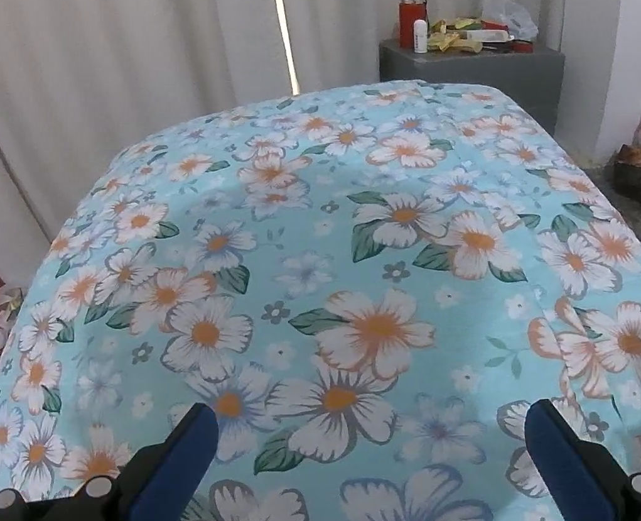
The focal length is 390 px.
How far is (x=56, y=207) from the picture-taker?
48.10 inches

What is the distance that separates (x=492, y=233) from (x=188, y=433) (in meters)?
0.247

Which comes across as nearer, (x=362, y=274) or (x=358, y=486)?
(x=358, y=486)

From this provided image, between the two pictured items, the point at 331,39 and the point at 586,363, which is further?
the point at 331,39

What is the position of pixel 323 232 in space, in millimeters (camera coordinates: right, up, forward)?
(2, 22, 302)

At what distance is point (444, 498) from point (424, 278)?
0.469 feet

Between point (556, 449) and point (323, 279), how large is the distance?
200 millimetres

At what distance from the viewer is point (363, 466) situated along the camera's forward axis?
6.52 inches

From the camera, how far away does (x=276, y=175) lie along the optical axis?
0.382m

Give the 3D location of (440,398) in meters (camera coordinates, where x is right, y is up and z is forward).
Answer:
(0.062, -0.072, 0.186)

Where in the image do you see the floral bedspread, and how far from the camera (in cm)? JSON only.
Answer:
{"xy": [346, 303], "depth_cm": 24.6}

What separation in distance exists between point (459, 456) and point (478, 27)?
51.26 inches

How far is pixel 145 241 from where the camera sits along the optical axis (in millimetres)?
345

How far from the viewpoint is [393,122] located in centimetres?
42.7

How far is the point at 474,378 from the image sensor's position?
0.190 m

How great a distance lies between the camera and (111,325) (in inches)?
10.68

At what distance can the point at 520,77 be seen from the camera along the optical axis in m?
0.991

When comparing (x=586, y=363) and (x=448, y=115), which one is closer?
(x=586, y=363)
